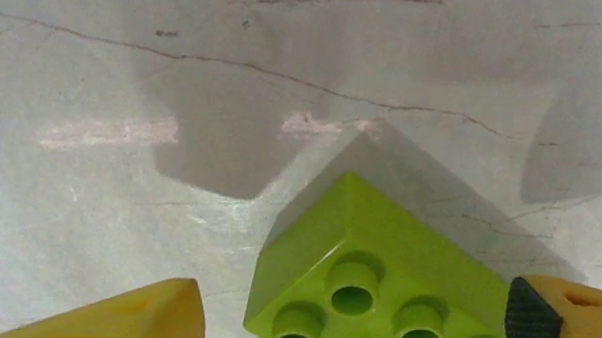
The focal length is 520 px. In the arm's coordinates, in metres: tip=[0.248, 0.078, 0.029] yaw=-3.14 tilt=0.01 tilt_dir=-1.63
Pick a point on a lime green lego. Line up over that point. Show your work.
Lime green lego: pixel (363, 293)
Going straight down, the gripper lands at: (355, 305)
Error right in the image ≈ 0.002 m
Error up in the image ≈ 0.001 m
Image right, in the arm's axes = (cos(yaw), sin(yaw)) = (cos(-3.14), sin(-3.14)) = (-1.000, -0.002)
Image up, in the arm's axes = (-sin(yaw), cos(yaw)) = (0.002, -1.000)
Move = error right × image right + error up × image up = 0.002 × (-1.000, -0.002) + 0.001 × (0.002, -1.000) = (-0.002, -0.001) m
Goal = tip + move = (0.248, 0.078) + (-0.002, -0.001) = (0.246, 0.077) m
Length of the move = √((-0.002)² + (-0.001)²) = 0.002 m
Lined up already (within 0.02 m)? 0.002 < 0.02, so yes
